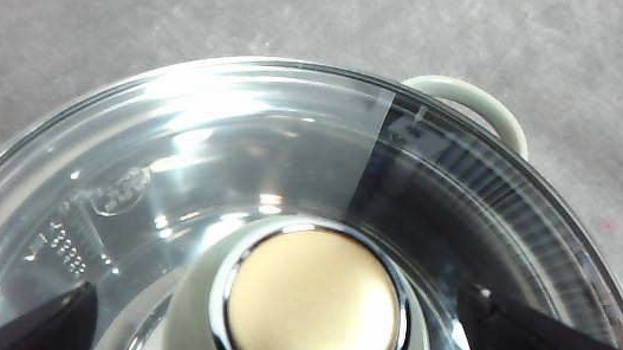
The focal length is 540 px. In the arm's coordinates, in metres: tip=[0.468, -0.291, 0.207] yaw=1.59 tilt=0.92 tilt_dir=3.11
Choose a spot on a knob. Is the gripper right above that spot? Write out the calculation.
Knob: pixel (311, 318)
Going straight down, the gripper lands at: (278, 297)
Error right in the picture: about 0.008 m
Error up in the picture: about -0.008 m
Picture right, in the arm's axes = (cos(yaw), sin(yaw)) = (cos(1.59), sin(1.59)) = (-0.019, 1.000)
Picture up, in the arm's axes = (-sin(yaw), cos(yaw)) = (-1.000, -0.019)
Move = error right * picture right + error up * picture up = 0.008 * (-0.019, 1.000) + (-0.008) * (-1.000, -0.019) = (0.008, 0.008) m
Goal = tip + move = (0.468, -0.291) + (0.008, 0.008) = (0.476, -0.283) m
Length of the move = sqrt(0.008^2 + 0.008^2) = 0.011 m
Lined up (within 0.02 m)? 0.011 < 0.02, so yes
